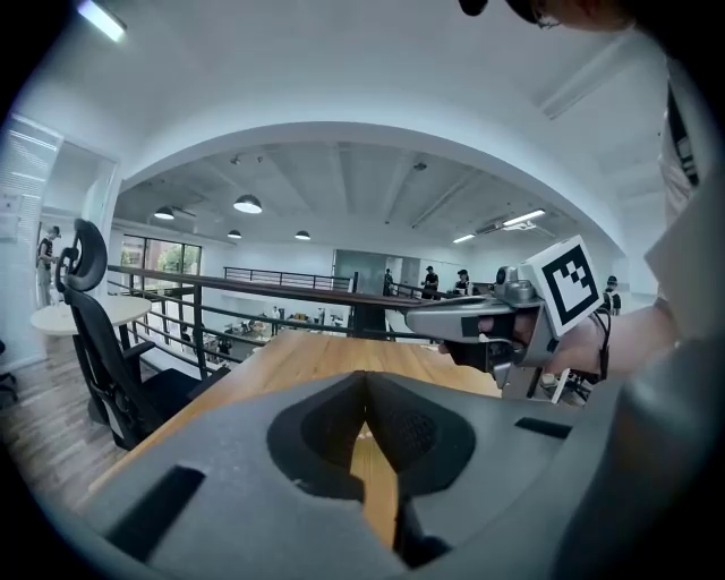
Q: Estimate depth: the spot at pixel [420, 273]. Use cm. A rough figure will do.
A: 734 centimeters
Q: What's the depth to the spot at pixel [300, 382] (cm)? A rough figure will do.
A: 50 centimeters
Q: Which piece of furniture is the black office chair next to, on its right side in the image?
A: The black office chair is next to the wooden table.
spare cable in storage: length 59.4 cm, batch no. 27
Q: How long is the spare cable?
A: 59.4 cm
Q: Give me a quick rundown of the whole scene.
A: A fisheye view from a gripper looks across a wooden table on an upper level of a bright indoor workspace. Someone on the right holds another gripper-like device with a black-and-white marker on it, and a black office chair sits on the left. Behind a railing there's an open area with hanging lamps and several people in the distance.
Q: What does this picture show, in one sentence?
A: A wide-angle gripper camera view of a wooden table in an office-like space, with a person holding a second gripper device on the right.
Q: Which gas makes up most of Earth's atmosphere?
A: Nitrogen
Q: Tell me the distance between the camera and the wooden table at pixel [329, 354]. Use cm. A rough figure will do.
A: 74 centimeters
